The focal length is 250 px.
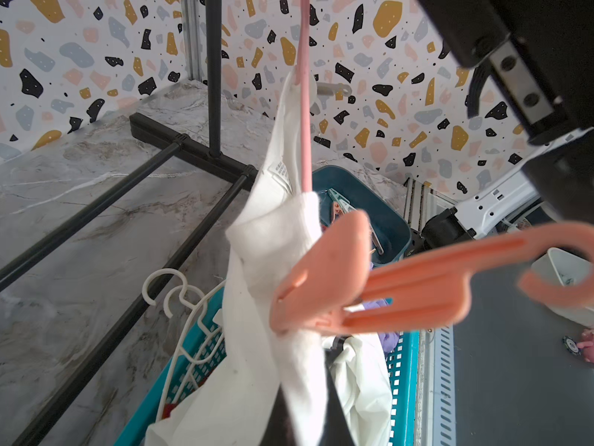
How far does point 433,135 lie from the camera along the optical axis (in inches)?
26.31

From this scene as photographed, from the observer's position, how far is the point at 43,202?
437mm

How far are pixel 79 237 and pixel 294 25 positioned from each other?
622 millimetres

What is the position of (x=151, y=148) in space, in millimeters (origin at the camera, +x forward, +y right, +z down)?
(571, -315, -151)

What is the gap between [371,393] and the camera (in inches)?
9.23

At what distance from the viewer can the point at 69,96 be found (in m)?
0.538

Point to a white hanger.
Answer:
(185, 299)

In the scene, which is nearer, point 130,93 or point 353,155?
point 130,93

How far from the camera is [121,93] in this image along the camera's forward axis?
0.634 metres

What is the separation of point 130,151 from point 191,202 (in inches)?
7.01

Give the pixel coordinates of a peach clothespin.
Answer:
[382, 285]

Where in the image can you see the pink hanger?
(304, 115)

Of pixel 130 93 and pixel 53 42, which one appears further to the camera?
pixel 130 93

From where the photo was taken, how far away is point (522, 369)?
45.7 cm

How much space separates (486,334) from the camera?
0.487 meters

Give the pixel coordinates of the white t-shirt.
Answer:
(267, 270)

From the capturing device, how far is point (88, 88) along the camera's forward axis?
0.565 meters

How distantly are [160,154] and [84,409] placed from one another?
0.401m

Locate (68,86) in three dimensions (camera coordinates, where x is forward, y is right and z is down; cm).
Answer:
(53.0, -44.7, -25.0)

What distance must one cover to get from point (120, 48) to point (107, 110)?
129 mm

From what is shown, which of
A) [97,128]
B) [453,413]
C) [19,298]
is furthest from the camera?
[97,128]
